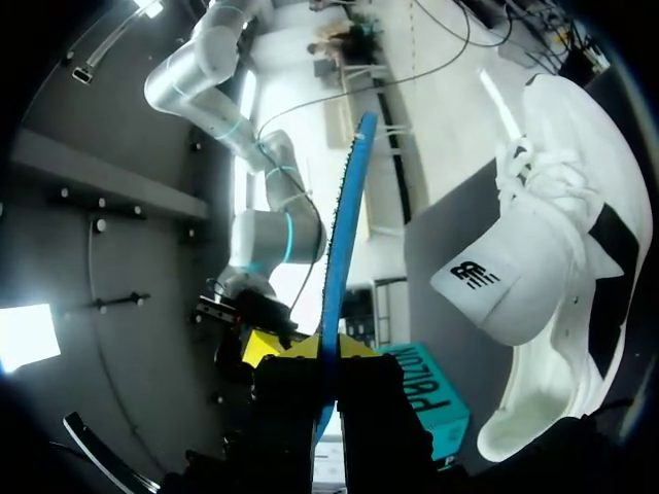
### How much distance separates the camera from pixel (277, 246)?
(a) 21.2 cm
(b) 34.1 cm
b

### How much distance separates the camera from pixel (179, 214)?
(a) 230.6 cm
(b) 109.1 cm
a

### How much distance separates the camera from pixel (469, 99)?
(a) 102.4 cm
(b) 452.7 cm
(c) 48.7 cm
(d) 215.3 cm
a

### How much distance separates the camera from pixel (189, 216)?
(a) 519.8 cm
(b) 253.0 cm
b

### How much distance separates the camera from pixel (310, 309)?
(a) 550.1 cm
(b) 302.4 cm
b

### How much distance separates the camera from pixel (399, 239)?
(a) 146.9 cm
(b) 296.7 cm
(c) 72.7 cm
b

